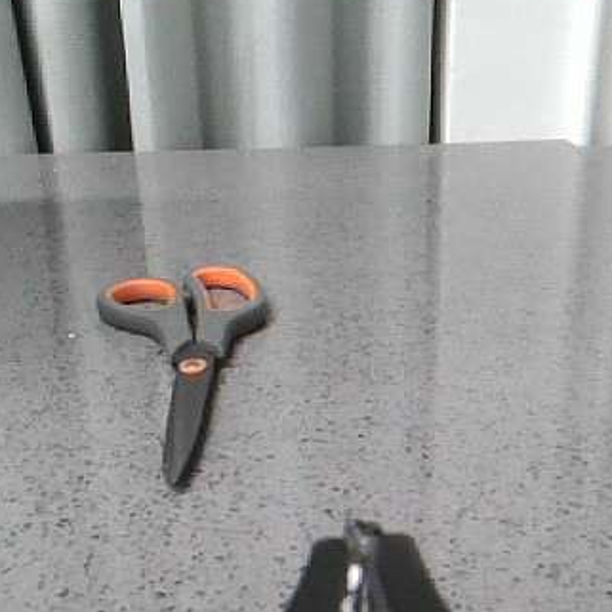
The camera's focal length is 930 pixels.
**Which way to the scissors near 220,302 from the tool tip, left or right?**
left

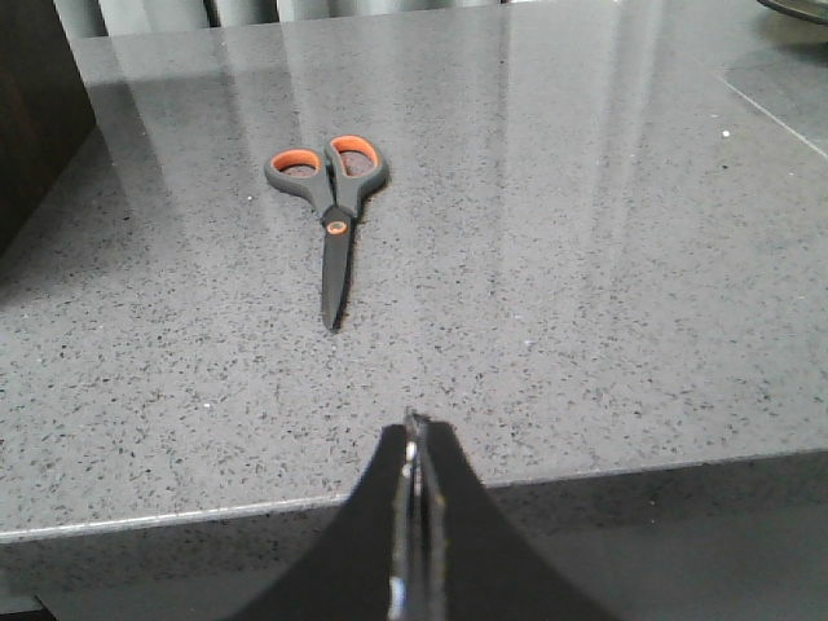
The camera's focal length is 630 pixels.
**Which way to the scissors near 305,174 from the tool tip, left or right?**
left

